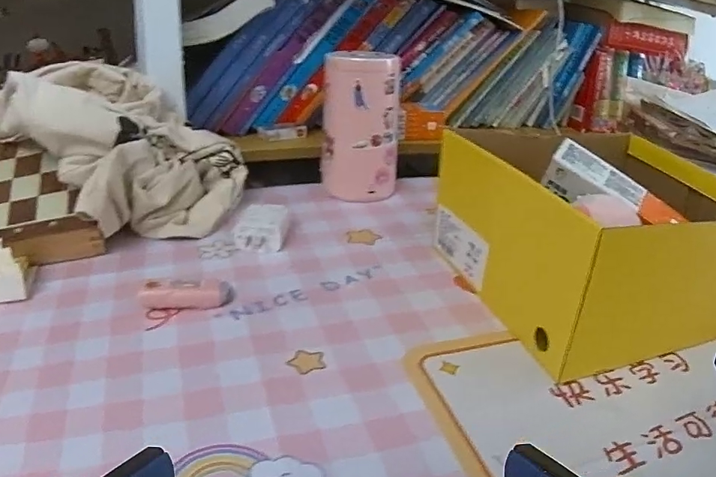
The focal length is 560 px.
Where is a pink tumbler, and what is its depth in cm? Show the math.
Pixel: (362, 109)
Endpoints: (323, 125), (398, 128)
Span in the image = sqrt((398 - 323)^2 + (128 - 125)^2) = 75 px
True span: about 8.1 cm
Distance from the camera = focal length * true span / span in the image = 560 * 8.1 / 75 = 60.5 cm
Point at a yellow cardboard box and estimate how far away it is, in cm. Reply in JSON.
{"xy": [591, 298], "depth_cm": 32.5}
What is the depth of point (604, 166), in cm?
45.0
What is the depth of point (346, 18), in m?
0.644
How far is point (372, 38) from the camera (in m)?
0.667
